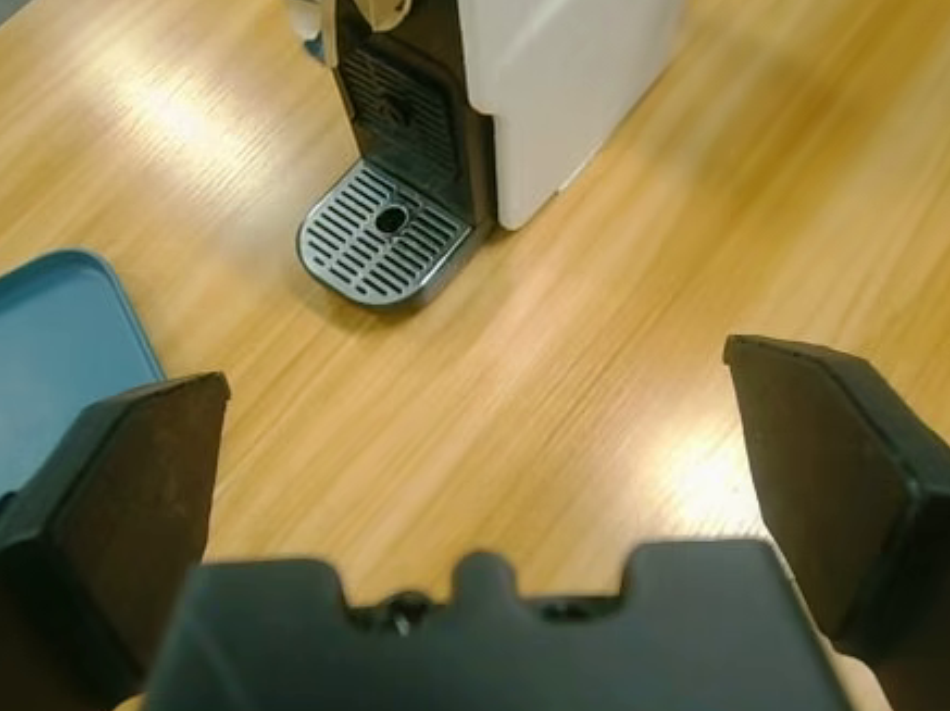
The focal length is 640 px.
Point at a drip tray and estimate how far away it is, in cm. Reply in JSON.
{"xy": [379, 242], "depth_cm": 35.6}
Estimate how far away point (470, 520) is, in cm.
32.7
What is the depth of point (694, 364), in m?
0.349
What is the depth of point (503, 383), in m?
0.351
